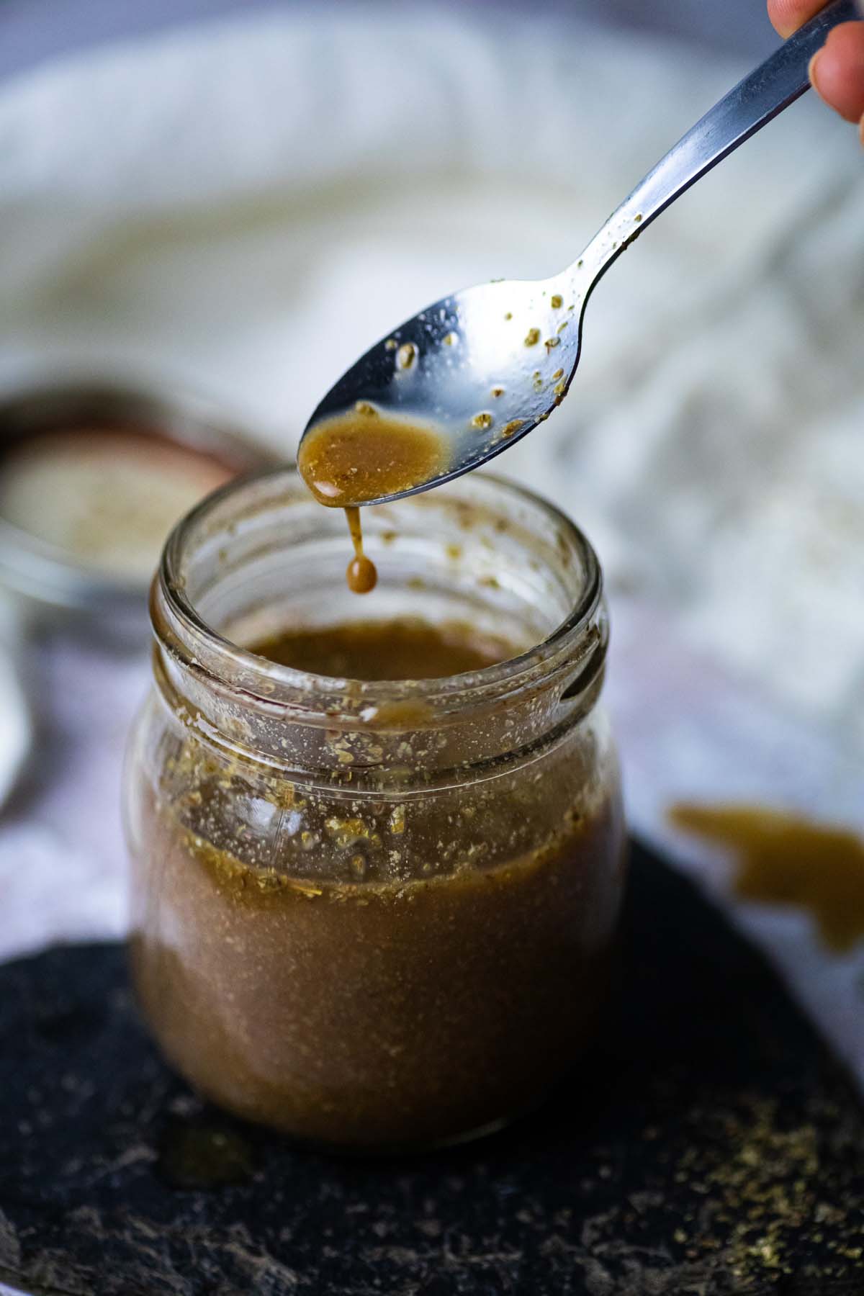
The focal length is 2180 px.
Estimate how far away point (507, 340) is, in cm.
32.9
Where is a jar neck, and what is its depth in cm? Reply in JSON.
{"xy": [353, 708], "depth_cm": 30.0}
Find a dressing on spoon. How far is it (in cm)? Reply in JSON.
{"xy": [367, 469], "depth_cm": 32.6}
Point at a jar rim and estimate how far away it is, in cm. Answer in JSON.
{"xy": [329, 686], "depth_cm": 30.1}
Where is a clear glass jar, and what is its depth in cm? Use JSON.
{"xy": [374, 818], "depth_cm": 30.8}
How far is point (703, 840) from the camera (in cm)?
42.7
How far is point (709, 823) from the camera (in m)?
0.432
